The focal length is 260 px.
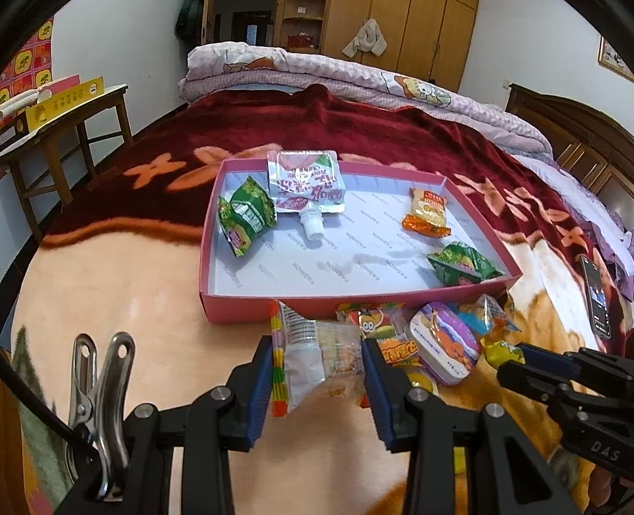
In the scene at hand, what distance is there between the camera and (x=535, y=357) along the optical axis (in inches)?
4.98

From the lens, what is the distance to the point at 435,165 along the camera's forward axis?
45.0cm

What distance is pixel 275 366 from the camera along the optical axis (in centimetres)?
10.0

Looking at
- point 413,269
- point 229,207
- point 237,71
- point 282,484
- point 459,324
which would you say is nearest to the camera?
point 282,484

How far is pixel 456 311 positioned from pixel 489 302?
0.098 feet

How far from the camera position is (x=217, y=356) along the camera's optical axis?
145 mm

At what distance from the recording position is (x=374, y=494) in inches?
3.81

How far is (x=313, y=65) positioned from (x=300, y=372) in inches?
40.90

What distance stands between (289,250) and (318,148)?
0.241m

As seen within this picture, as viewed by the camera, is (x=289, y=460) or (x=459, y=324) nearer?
(x=289, y=460)

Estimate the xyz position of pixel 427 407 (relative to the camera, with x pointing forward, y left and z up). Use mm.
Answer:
(66, -34, -46)

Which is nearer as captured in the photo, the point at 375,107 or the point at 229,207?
the point at 229,207

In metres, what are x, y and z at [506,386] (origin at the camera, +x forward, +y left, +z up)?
(0.118, -0.119, -0.078)

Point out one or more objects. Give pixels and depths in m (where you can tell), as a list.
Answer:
- green packets (243,216): 0.186 m
- spouted pouch (306,184): 0.229 m
- clear crinkly packet (323,356)
- pink box (259,316): 0.157 m
- blanket (126,292): 0.165 m

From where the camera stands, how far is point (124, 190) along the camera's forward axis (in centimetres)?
26.0

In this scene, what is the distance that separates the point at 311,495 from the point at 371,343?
0.299 feet

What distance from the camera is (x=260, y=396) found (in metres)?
0.078

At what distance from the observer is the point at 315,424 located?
0.125 m
